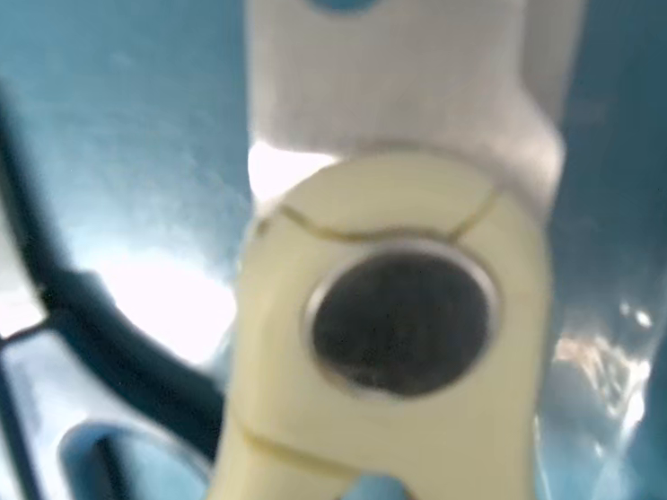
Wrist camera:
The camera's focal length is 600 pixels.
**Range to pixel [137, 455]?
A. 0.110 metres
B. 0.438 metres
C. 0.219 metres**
A

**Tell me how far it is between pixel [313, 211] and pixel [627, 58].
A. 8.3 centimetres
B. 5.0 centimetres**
B

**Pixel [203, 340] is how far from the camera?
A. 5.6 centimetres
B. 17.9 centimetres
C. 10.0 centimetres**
C

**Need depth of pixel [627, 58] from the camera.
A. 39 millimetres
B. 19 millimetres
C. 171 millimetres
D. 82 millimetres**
D

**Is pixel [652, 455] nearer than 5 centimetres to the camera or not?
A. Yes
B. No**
B

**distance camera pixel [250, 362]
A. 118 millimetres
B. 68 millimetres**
B

